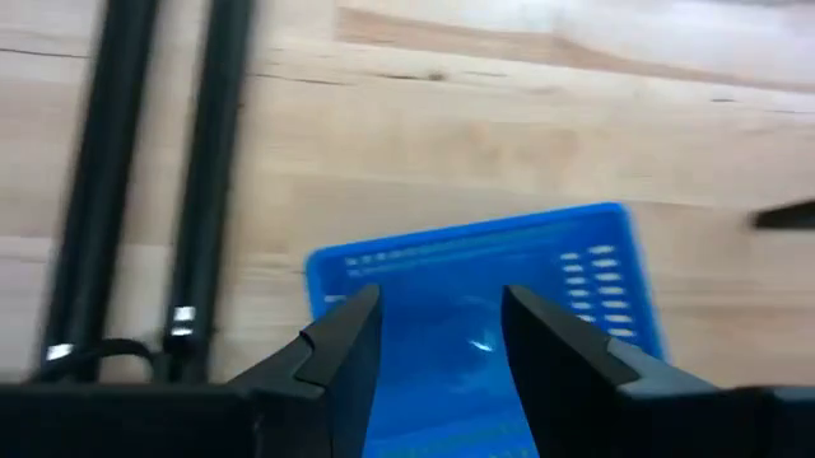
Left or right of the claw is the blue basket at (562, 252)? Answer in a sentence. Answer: With the gripper as reference, the blue basket at (562, 252) sits to the right.
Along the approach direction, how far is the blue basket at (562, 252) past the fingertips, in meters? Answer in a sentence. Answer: To be level with the blue basket at (562, 252), the gripper must still advance 0.123m.
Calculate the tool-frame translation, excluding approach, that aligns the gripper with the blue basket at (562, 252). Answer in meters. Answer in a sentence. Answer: To center the blue basket at (562, 252) on the tool axis, the gripper moves 0.077m right and 0.037m down.
